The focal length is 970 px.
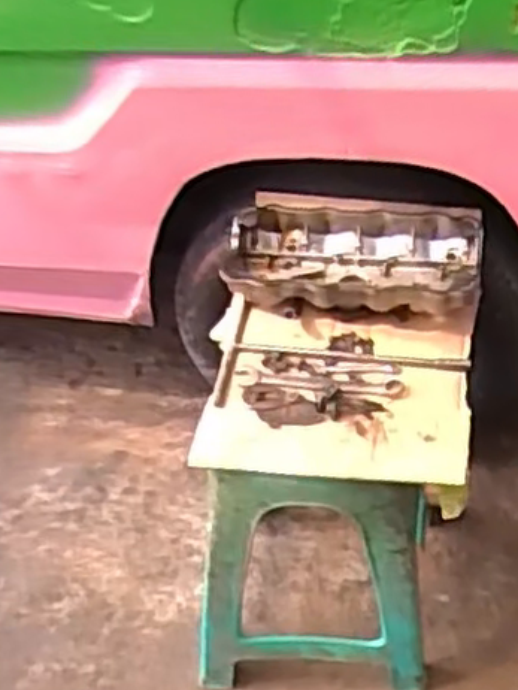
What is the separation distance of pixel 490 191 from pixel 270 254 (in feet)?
0.968

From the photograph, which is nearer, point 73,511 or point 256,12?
point 256,12

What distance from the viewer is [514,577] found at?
4.839 ft

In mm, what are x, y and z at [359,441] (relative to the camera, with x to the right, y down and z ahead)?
(115, 110, 1092)

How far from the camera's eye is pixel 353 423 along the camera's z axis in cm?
110.9

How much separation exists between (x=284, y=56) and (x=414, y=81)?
15.0cm

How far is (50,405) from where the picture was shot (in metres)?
1.761

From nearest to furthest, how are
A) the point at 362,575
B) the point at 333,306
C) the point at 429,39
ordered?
the point at 429,39
the point at 333,306
the point at 362,575

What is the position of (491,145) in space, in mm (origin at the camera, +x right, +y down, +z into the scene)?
(275, -234, 1124)

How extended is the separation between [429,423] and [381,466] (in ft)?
0.270

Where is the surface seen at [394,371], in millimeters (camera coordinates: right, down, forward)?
(166, 32, 1162)

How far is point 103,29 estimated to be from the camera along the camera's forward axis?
3.777ft

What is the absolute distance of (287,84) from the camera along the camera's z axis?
113.5cm

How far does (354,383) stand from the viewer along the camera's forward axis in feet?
3.765

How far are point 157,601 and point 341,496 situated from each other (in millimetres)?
509

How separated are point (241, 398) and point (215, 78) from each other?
374mm

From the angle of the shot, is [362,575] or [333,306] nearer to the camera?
[333,306]

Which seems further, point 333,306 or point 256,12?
point 333,306

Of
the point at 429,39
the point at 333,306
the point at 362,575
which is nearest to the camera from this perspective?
the point at 429,39

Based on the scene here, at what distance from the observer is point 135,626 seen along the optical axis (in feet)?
4.758

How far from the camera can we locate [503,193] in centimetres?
117.0

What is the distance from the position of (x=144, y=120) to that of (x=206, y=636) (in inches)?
27.17
